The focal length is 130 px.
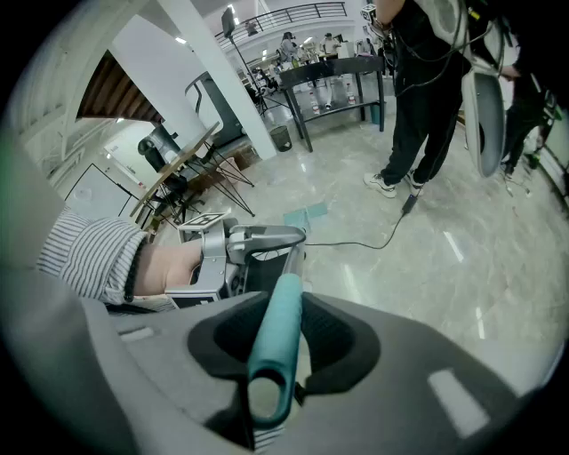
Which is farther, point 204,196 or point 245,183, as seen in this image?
point 204,196

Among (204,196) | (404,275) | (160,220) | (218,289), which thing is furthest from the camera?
(160,220)

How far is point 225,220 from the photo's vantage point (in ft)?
0.615

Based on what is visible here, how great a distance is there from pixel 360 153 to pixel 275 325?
5.009 feet

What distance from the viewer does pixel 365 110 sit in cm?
133.2

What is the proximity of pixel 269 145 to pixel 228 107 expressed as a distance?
2.599ft

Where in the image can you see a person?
[426, 97]

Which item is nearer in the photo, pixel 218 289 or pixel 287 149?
pixel 218 289

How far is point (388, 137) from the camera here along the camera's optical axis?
1.128 m

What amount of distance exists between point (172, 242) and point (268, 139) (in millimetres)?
1922

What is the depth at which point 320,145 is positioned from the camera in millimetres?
1429

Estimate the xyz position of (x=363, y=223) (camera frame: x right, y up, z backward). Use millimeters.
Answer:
(513, 13, -816)

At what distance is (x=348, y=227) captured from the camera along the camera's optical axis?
0.845 m

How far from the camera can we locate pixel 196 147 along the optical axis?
0.583m

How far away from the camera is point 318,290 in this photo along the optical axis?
2.368 feet

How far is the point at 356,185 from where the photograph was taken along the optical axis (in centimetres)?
97.8

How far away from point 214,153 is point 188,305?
7.655 ft

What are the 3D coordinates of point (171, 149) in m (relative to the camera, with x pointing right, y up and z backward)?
(-2.353, 1.560, -2.034)
